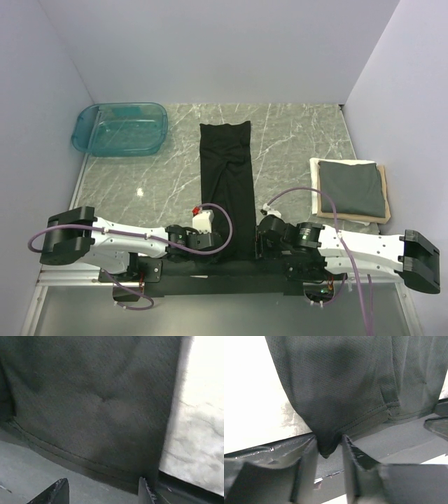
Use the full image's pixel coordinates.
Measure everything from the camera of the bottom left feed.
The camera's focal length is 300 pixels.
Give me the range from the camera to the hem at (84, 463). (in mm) 154 millimetres
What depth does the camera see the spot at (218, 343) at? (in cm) 10.5 centimetres
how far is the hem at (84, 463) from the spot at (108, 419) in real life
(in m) 0.032 metres
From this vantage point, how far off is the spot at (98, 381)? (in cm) 13.1 centimetres
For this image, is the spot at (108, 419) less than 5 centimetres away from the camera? nope
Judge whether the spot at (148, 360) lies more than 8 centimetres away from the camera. yep
